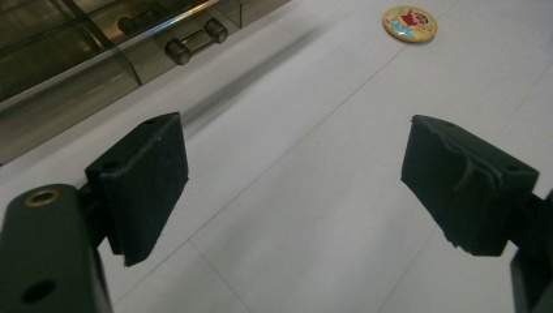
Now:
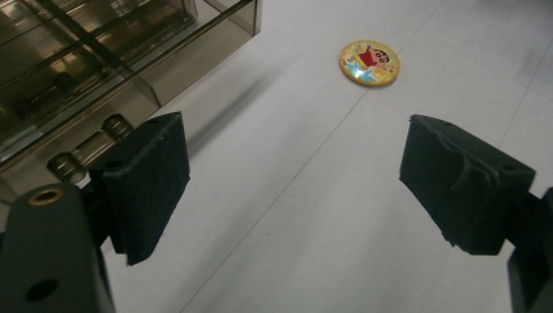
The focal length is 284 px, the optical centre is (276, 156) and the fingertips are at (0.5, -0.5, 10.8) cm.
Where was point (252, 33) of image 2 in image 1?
out of view
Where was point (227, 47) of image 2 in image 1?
out of view
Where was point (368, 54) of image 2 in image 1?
[409, 16]
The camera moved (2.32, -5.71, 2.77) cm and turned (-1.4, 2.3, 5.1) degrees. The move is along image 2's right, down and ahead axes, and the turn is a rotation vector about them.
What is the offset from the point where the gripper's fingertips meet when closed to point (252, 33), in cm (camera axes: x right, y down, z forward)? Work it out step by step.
In image 1: out of view, so can't triangulate
Depth ≈ 17.0 cm
Right of the camera = (x - centre x) * depth / focal length = (252 - 276) * 17.0 / 284 = -1.4 cm
Down from the camera = (y - centre y) * depth / focal length = (33 - 156) * 17.0 / 284 = -7.4 cm
Offset = (right, down, depth) - fingertips = (-1.4, -7.4, 17.0) - (0.5, -0.5, 10.8) = (-1.9, -6.9, 6.2) cm
Would the fingertips close on that exact spot? no
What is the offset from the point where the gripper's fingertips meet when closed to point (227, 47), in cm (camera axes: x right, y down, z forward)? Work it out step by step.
In image 1: out of view, so can't triangulate
Depth ≈ 16.0 cm
Right of the camera = (x - centre x) * depth / focal length = (227 - 276) * 16.0 / 284 = -2.8 cm
Down from the camera = (y - centre y) * depth / focal length = (47 - 156) * 16.0 / 284 = -6.1 cm
Offset = (right, down, depth) - fingertips = (-2.8, -6.1, 16.0) - (0.5, -0.5, 10.8) = (-3.3, -5.6, 5.2) cm
Would the fingertips close on that exact spot? no
